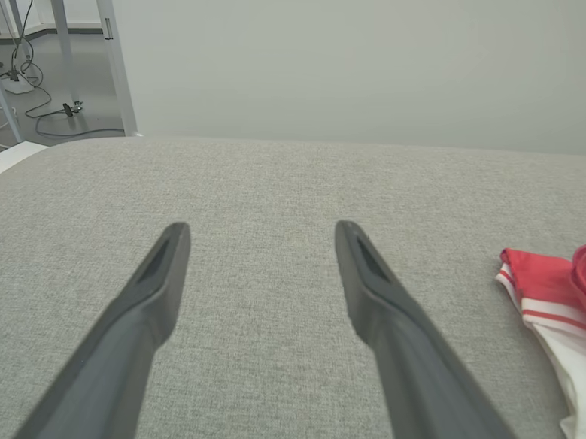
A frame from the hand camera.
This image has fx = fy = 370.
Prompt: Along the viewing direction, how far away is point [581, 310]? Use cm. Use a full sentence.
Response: Along the camera's viewing axis, point [581, 310] is 22.1 centimeters out.

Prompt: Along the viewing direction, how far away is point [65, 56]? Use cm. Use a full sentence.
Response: Along the camera's viewing axis, point [65, 56] is 133.0 centimeters out.

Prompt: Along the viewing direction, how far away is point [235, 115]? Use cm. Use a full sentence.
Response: Along the camera's viewing axis, point [235, 115] is 67.7 centimeters out.

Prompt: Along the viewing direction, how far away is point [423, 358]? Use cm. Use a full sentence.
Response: Along the camera's viewing axis, point [423, 358] is 6.9 centimeters out.

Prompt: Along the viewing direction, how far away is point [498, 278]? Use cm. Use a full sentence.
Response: Along the camera's viewing axis, point [498, 278] is 25.5 centimeters out.

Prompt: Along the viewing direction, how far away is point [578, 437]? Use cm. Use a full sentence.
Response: Along the camera's viewing axis, point [578, 437] is 18.4 centimeters out.

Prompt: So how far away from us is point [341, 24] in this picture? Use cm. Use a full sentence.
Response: The range from the camera to point [341, 24] is 57.4 centimeters.

